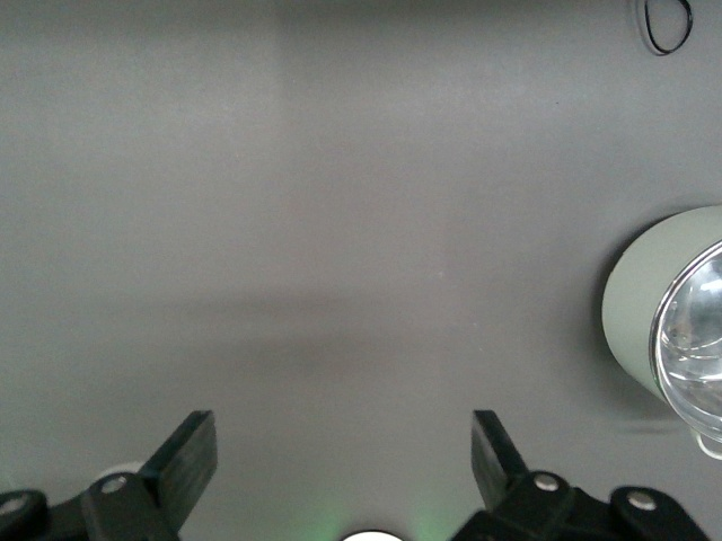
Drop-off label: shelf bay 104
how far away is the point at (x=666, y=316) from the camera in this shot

17.5 inches

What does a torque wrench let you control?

It lets you control how tightly a bolt or nut is fastened.

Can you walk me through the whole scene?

A plain grey surface fills most of the view, with two black gripper fingers reaching in from the bottom. On the right is a pale green-white rounded object with a clear, shiny front and a metallic rim, cut off by the frame. A thin dark loop pokes in at the top right, and a bright white round spot with a faint green glow sits at the bottom edge.

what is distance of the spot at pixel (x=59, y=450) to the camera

27.2 inches

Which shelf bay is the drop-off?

It's shelf bay 104.

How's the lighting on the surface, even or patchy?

It's patchy, with soft shadows and a darker band along the top.

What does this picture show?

It shows a mostly bare grey surface seen past a black two-finger gripper, with a pale rounded object with a clear front at the right edge.

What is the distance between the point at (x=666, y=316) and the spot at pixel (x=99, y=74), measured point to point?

28.3 inches

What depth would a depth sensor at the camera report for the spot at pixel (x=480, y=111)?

20.9 inches

